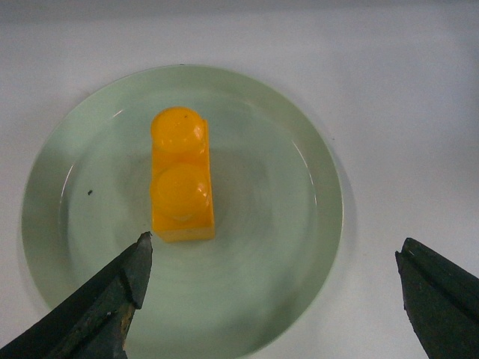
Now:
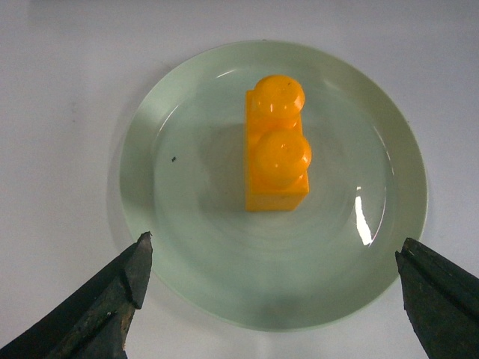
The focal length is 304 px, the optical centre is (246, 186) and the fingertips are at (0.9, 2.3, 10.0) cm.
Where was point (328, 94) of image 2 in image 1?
[252, 116]
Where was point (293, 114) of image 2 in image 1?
[194, 145]
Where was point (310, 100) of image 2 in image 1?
[233, 123]
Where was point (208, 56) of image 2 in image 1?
[124, 83]
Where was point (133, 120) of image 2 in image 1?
[41, 154]
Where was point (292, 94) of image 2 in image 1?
[189, 127]
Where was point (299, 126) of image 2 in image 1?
[207, 155]
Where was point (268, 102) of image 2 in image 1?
[165, 137]
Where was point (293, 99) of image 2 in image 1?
[191, 132]
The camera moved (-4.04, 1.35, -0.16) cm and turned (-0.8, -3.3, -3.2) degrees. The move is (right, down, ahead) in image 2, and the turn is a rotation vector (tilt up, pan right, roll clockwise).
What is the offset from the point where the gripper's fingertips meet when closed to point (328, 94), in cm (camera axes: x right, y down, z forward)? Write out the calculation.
In image 1: (252, 116)
Lens distortion: small
Without the rotation = (252, 116) rotated by (0.8, 3.3, 3.2) degrees = (274, 112)
Disparity in x = 274 - 328 = -54 px
Pixels from centre = 274 - 246 = 28 px
Depth = (focal length * move right - pixels from centre * move ahead) / disparity = (304 * (-4.04) - 28 * (-0.16)) / (-54) = (-1228.16 - (-4.48)) / (-54) = -1223.68 / (-54) = 22.7 cm
Right of the camera = (x - centre x) * depth / focal length = (328 - 246) * 22.7 / 304 = 6.1 cm
Down from the camera = (y - centre y) * depth / focal length = (94 - 186) * 22.7 / 304 = -6.9 cm
Offset = (right, down, depth) - fingertips = (6.1, -6.9, 22.7) - (0.9, 2.3, 10.0) = (5.2, -9.2, 12.7) cm
Is that point where the fingertips would close? no
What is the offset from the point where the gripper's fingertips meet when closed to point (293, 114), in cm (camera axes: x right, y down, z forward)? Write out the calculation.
In image 1: (194, 145)
Lens distortion: small
Without the rotation = (194, 145) rotated by (0.8, 3.3, 3.2) degrees = (214, 139)
Disparity in x = 214 - 293 = -79 px
Pixels from centre = 214 - 246 = -32 px
Depth = (focal length * move right - pixels from centre * move ahead) / disparity = (304 * (-4.04) - (-32) * (-0.16)) / (-79) = (-1228.16 - 5.12) / (-79) = -1233.28 / (-79) = 15.6 cm
Right of the camera = (x - centre x) * depth / focal length = (293 - 246) * 15.6 / 304 = 2.4 cm
Down from the camera = (y - centre y) * depth / focal length = (114 - 186) * 15.6 / 304 = -3.7 cm
Offset = (right, down, depth) - fingertips = (2.4, -3.7, 15.6) - (0.9, 2.3, 10.0) = (1.5, -6.0, 5.6) cm
Is that point where the fingertips would close? no
